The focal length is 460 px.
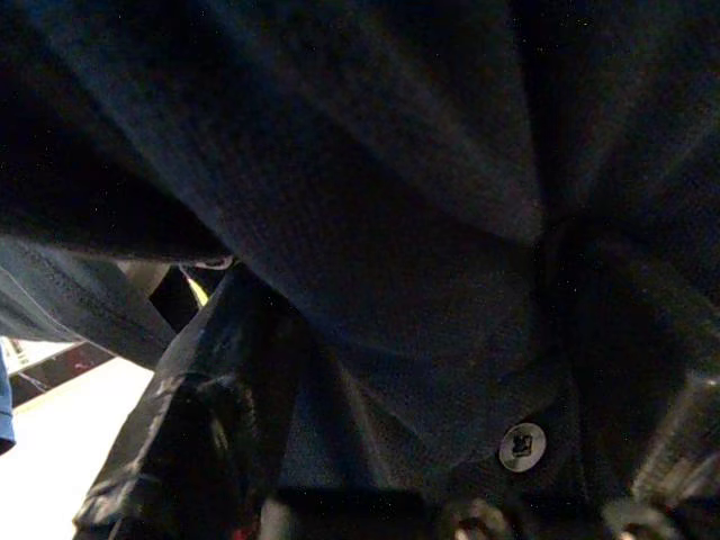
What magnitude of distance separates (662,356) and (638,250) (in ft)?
0.064

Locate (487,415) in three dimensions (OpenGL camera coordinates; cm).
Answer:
(2.5, -3.0, -9.1)

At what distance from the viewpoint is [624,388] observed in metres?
0.067

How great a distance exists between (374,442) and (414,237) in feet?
0.192

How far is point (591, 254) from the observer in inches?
2.97

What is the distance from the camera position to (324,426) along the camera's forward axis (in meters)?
0.100

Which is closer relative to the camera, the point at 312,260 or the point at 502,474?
the point at 312,260

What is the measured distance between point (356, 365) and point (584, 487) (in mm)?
64

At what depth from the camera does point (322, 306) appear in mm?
64

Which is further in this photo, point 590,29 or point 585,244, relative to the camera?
point 585,244

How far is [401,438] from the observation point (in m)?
0.098

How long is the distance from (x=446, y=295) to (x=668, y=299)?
30mm

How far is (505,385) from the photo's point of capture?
9.0cm

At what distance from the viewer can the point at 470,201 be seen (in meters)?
0.061

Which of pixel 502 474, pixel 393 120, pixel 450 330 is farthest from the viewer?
pixel 502 474

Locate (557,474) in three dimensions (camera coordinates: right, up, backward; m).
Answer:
(0.045, -0.048, -0.104)

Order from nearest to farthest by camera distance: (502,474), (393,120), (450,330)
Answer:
(393,120), (450,330), (502,474)

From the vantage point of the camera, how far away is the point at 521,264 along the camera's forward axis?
0.252 feet

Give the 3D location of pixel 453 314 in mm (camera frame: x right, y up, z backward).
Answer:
(15, -8, -74)

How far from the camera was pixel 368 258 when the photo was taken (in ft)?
0.198

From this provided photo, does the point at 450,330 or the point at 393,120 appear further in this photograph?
the point at 450,330

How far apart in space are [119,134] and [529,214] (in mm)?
58

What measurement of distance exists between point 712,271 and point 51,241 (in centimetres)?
10.8
